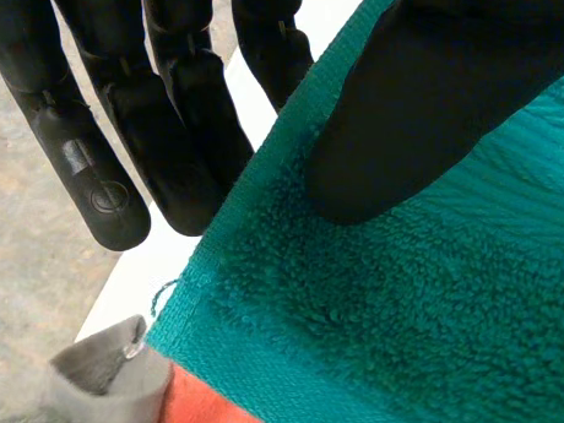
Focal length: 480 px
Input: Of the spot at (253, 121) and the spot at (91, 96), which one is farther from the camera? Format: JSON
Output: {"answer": "spot at (91, 96)"}
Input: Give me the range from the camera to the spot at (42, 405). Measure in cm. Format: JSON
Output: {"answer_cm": 22.0}
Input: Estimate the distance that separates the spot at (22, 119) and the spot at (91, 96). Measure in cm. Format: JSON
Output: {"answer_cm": 7.5}
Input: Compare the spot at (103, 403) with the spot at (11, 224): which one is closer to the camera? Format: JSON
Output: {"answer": "spot at (103, 403)"}
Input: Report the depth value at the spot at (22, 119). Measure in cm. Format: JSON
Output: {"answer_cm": 48.0}
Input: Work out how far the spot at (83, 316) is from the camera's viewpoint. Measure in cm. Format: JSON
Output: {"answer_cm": 54.1}
